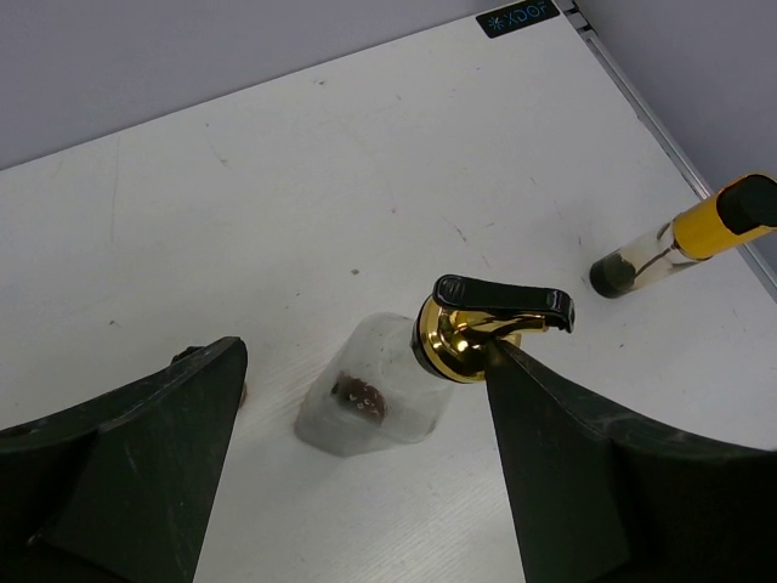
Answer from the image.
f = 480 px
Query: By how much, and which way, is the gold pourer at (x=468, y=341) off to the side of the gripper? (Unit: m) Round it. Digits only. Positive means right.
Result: 0.03
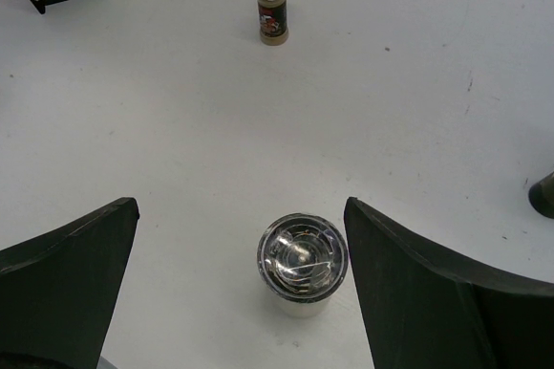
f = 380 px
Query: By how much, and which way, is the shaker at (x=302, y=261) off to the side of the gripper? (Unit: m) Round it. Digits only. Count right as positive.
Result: 0.04
